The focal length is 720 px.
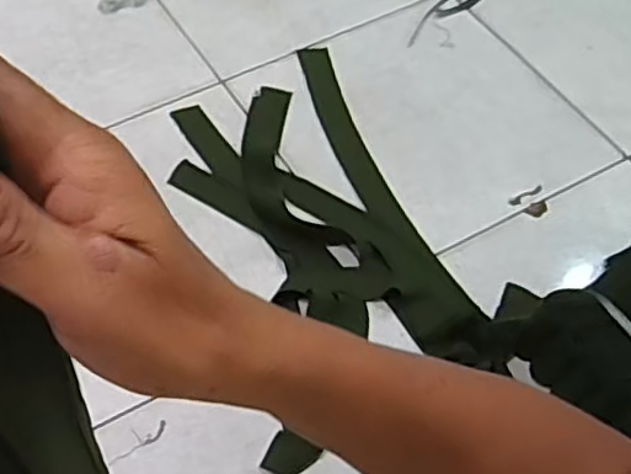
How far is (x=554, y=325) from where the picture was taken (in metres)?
0.748

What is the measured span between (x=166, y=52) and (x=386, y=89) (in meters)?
0.328

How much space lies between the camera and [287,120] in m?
1.023

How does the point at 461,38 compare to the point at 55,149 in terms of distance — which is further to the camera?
the point at 461,38

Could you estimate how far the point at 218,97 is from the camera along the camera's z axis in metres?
1.047

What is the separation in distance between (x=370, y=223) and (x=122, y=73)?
1.421 feet

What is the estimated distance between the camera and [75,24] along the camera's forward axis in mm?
1128

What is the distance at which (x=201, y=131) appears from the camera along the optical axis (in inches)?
39.57

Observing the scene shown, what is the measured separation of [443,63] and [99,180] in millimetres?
993

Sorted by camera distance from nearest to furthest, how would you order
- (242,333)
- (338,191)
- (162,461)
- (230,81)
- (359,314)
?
(242,333) → (162,461) → (359,314) → (338,191) → (230,81)

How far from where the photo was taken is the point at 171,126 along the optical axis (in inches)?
39.71

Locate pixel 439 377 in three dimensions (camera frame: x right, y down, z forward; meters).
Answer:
(0.052, 0.059, 0.299)

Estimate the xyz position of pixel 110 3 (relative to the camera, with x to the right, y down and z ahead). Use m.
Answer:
(-0.324, -0.358, 1.162)

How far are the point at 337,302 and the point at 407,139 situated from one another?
0.936 feet

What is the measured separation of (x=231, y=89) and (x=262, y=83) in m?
0.046

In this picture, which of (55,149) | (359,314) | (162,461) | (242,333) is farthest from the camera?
(359,314)

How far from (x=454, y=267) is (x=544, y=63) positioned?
399 millimetres

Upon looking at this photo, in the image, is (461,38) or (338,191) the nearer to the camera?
(338,191)

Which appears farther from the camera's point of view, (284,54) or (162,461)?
(284,54)

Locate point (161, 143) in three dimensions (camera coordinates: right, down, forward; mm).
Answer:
(-212, -124, 992)

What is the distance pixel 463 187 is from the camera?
97.7cm

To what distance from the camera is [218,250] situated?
3.023ft

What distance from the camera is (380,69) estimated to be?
1100 mm
